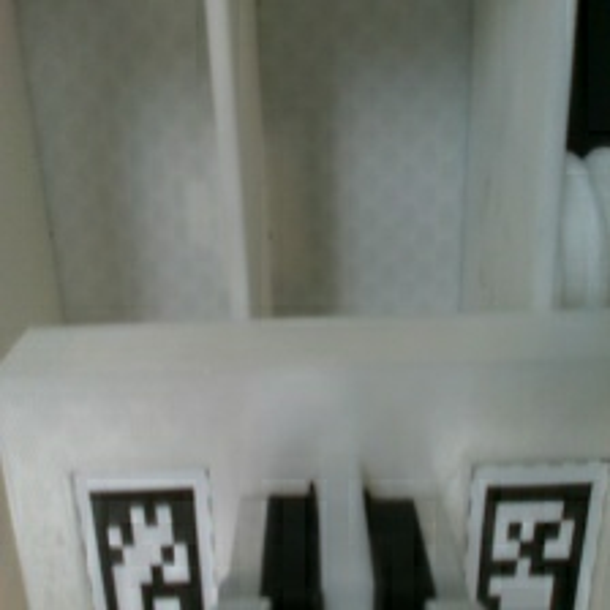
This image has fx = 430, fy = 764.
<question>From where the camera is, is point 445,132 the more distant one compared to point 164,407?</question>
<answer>yep</answer>
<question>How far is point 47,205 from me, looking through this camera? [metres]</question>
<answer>0.128 m</answer>
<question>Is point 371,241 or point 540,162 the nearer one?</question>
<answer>point 540,162</answer>
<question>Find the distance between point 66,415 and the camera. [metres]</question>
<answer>0.067 m</answer>
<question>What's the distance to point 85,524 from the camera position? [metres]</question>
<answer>0.071 m</answer>
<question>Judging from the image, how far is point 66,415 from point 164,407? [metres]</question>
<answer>0.015 m</answer>
